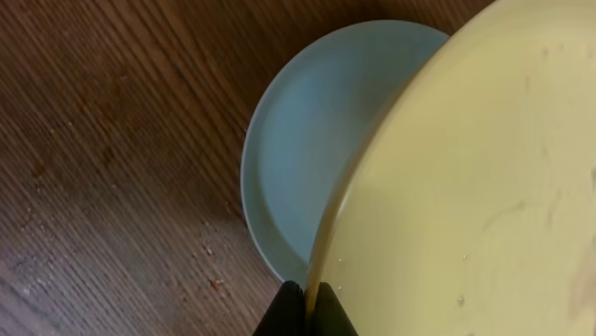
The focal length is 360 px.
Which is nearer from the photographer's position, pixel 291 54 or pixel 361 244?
pixel 361 244

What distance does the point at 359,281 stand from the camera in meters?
0.104

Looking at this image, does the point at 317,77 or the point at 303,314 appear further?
the point at 317,77

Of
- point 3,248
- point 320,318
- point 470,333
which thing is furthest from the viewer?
point 3,248

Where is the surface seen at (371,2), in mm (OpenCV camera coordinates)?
(47, -104, 228)

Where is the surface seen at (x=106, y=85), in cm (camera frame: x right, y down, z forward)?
(-10.5, -4.5, 20.2)

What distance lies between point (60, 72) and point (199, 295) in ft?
0.489

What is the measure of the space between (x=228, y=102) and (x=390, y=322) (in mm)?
153

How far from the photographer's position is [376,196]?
0.325 feet

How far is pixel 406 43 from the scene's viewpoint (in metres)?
0.226

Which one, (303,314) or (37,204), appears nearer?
(303,314)

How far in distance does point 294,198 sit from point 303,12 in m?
0.114

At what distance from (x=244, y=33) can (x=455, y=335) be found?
0.606 feet

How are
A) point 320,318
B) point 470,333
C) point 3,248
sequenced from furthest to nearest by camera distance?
point 3,248 → point 470,333 → point 320,318

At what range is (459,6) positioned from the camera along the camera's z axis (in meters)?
0.242

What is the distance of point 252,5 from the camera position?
212 mm

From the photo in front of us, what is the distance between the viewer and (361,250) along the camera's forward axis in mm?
102

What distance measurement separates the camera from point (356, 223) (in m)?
0.099

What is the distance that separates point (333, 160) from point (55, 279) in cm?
17.8

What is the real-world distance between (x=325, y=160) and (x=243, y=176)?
55mm

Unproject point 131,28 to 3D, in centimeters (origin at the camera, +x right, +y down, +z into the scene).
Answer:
(-9.1, -7.6, 20.1)

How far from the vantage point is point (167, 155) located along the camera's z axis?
0.697 ft

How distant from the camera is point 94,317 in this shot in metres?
0.215
